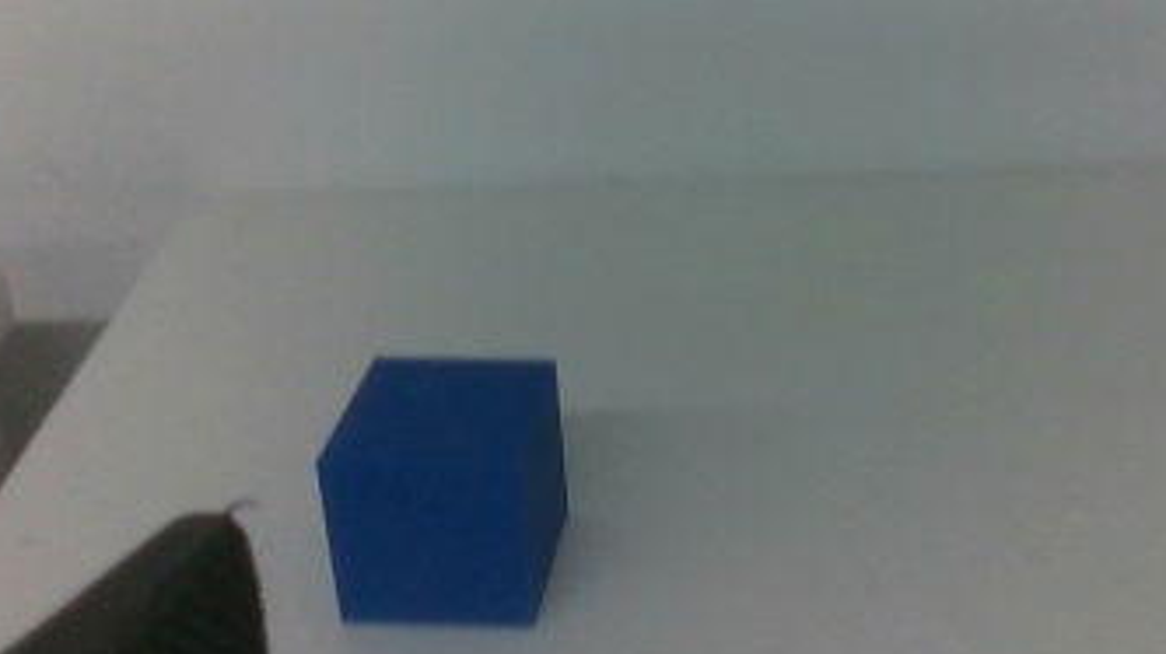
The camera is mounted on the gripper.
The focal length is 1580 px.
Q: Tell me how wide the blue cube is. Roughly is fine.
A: 0.06 metres.
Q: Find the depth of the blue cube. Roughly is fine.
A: 0.39 metres.
